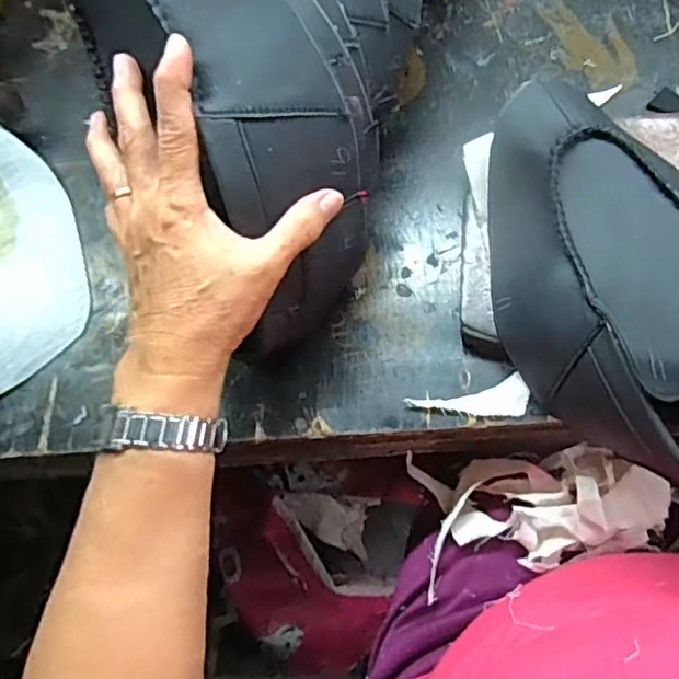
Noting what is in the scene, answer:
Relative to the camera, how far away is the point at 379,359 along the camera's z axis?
1.384ft

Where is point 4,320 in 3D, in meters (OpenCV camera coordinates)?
(-0.209, -0.016, 0.469)

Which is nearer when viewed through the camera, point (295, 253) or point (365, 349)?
point (295, 253)

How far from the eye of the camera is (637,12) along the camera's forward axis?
46.5cm

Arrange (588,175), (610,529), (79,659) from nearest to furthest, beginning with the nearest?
(79,659), (588,175), (610,529)

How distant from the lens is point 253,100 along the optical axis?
0.336 m

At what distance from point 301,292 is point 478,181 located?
0.141 meters

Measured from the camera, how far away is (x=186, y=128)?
0.335 metres

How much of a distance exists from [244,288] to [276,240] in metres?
0.030

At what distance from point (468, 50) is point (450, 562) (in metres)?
0.387

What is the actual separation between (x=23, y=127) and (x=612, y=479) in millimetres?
498

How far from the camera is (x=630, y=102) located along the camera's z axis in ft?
1.447

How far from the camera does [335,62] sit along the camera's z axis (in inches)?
13.48

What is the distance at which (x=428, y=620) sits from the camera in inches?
17.48

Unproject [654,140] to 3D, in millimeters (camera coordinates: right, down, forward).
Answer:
(225, -142, 409)

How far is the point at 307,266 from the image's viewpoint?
38.0 centimetres

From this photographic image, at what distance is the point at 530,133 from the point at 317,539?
705mm

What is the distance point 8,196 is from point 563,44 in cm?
42.5

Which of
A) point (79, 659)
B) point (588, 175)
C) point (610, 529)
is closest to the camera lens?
point (79, 659)

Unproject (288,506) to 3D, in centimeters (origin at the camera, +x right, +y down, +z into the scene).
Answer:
(-5.6, 22.2, 91.9)

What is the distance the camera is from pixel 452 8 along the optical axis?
0.499 m

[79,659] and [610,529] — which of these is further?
[610,529]

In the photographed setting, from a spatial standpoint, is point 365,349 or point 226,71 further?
point 365,349
